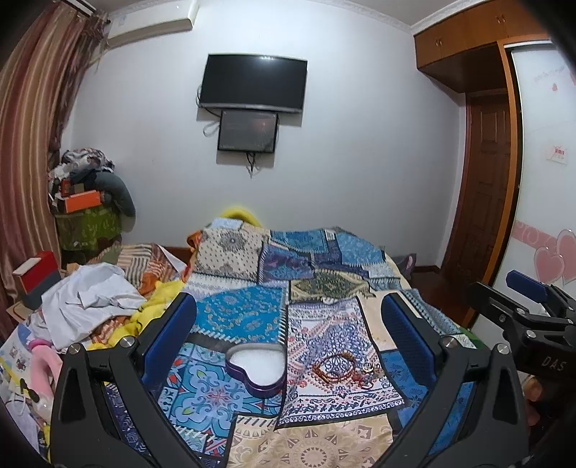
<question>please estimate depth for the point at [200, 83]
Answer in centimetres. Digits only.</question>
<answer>125.7</answer>
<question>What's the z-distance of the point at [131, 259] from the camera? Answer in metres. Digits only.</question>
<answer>0.896</answer>
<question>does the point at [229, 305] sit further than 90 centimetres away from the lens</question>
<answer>No.</answer>
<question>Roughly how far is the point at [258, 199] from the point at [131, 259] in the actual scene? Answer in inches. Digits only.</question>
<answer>38.4</answer>
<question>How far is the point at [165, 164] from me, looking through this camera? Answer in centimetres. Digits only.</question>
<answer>140.7</answer>
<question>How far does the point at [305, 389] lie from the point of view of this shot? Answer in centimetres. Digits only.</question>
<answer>24.9</answer>
